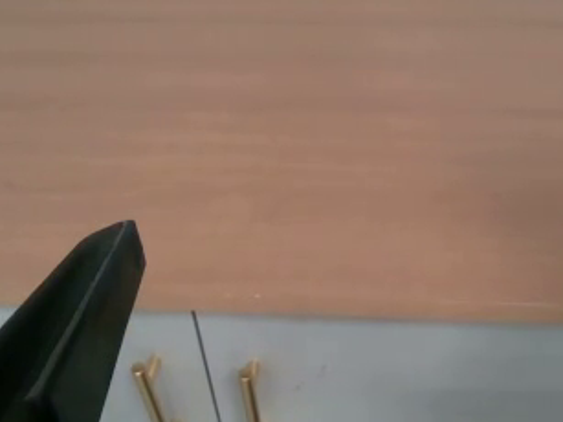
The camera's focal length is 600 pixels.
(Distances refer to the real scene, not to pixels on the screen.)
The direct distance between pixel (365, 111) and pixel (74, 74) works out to 31.5 cm.
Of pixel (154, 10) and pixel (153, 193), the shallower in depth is pixel (153, 193).
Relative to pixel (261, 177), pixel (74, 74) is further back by 16.4 cm.
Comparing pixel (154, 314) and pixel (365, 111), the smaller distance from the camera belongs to pixel (154, 314).
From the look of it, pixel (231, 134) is 55.5 cm from the camera.
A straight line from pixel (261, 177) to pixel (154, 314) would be 14.7 cm long.
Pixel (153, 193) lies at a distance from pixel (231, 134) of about 10.4 cm.
